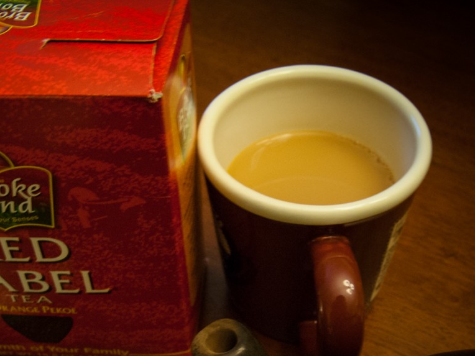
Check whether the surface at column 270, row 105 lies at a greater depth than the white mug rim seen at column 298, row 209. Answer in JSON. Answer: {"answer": true}
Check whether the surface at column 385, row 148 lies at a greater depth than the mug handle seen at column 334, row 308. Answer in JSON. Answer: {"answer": true}
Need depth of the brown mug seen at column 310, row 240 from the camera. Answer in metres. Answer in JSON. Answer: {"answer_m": 0.360}
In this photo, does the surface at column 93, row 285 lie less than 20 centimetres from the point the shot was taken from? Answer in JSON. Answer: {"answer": false}
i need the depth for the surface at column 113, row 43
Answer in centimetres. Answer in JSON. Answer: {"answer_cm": 34.1}
